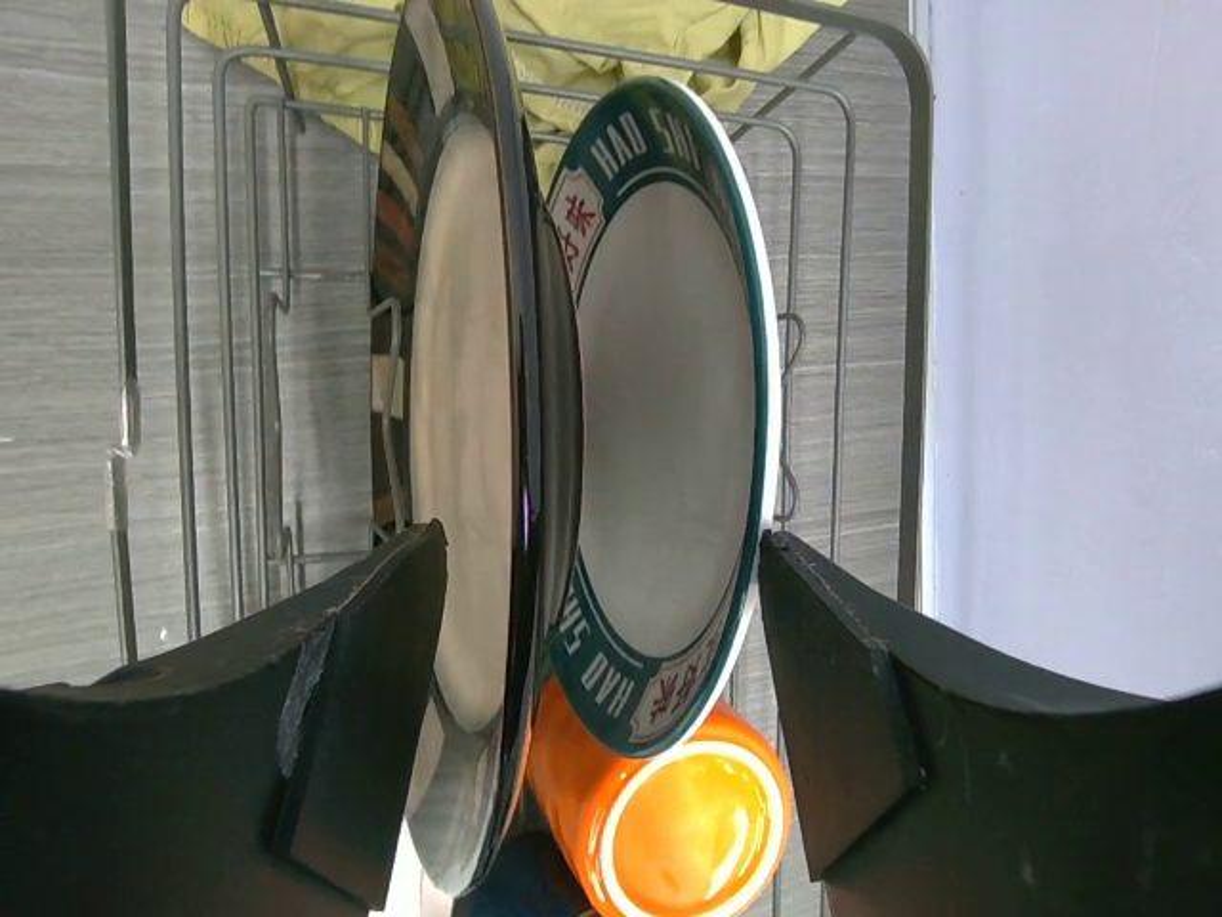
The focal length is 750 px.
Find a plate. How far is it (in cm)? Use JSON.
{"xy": [652, 205], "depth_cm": 20.7}
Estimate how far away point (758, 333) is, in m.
0.147
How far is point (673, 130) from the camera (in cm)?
18.9
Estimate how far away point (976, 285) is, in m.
0.436
